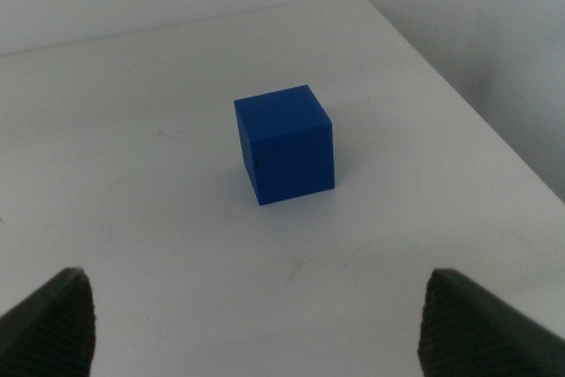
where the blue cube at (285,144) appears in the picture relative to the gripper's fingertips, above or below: above
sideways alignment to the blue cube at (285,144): 3 cm right
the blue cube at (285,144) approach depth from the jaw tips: 21 cm
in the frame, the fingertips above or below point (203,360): above
